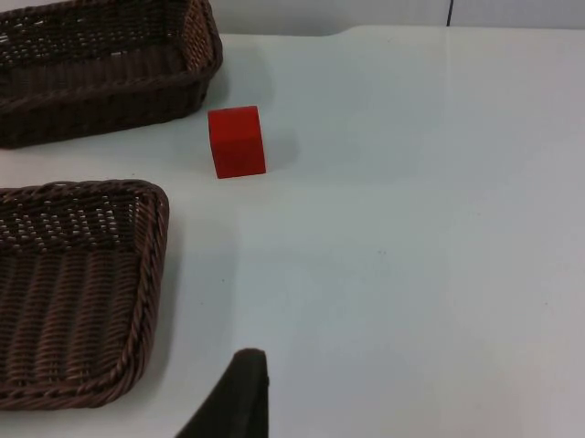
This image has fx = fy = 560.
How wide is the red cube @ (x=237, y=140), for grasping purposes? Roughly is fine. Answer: 5 cm
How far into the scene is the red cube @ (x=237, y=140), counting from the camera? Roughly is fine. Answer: 52 cm
